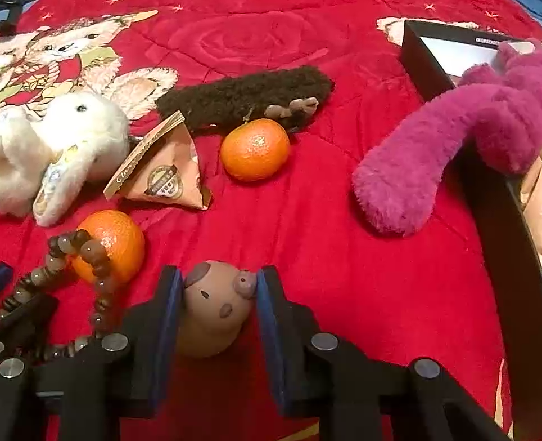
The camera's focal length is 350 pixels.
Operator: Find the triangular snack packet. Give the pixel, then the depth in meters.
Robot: 167,179, 0.170m
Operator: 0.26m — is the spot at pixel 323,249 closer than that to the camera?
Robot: yep
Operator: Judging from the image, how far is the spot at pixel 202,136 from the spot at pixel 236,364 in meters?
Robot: 0.145m
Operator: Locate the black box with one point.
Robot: 501,255
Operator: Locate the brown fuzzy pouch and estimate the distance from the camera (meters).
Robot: 248,98, 0.207m
